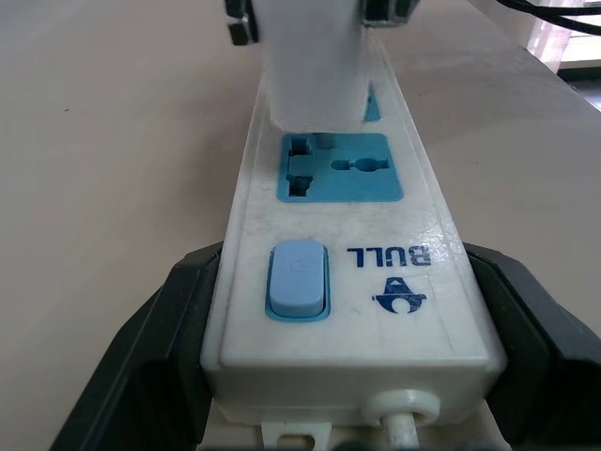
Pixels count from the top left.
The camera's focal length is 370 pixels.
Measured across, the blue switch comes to 1.2 centimetres.
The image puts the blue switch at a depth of 7.5 centimetres.
